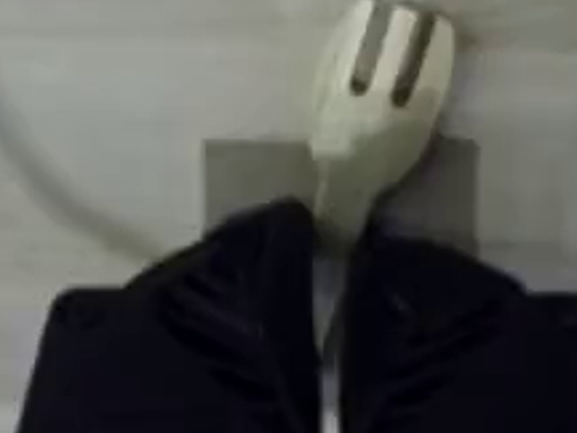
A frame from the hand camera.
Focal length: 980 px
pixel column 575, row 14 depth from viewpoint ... 18.5 centimetres
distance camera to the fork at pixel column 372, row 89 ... 19.1 centimetres
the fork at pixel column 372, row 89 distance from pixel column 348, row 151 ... 1.8 centimetres
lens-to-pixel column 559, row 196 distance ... 20.1 centimetres
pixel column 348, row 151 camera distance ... 20.4 centimetres
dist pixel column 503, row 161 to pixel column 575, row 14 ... 3.3 centimetres
